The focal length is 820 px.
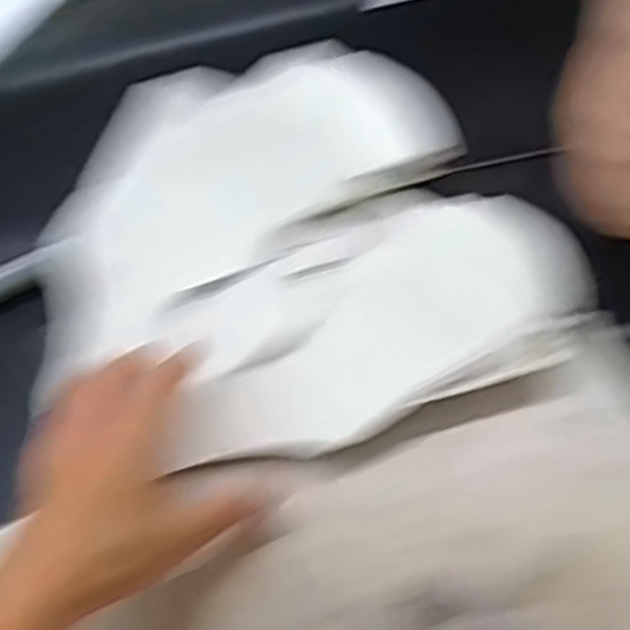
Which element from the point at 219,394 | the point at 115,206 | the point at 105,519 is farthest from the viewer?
the point at 115,206

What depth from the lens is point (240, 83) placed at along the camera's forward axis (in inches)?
21.93

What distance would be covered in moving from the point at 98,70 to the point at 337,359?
0.846 feet

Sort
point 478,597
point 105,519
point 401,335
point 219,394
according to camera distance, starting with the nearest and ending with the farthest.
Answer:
point 105,519 < point 478,597 < point 219,394 < point 401,335

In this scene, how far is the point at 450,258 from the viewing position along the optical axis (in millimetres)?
478

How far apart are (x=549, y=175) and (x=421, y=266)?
113mm

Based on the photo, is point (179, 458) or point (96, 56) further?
point (96, 56)

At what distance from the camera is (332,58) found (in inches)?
22.46

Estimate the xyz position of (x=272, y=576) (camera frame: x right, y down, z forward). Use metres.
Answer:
(-0.019, 0.118, 0.366)

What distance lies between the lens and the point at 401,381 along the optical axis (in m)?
0.42

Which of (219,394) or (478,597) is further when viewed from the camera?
(219,394)

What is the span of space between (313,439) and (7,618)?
0.551 ft

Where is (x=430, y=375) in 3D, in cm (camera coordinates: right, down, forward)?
(6.0, 3.1, 42.8)

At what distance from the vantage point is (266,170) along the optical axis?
53.0 cm

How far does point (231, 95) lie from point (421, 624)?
359mm

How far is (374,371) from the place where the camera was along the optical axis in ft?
1.41

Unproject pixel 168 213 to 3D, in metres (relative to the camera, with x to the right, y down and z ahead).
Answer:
(-0.091, -0.063, 0.510)

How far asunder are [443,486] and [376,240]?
0.17 meters

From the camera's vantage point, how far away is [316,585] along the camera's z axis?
0.37 meters

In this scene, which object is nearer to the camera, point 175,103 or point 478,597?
point 478,597

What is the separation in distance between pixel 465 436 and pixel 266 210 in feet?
0.64

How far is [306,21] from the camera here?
23.25 inches

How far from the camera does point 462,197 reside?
516mm
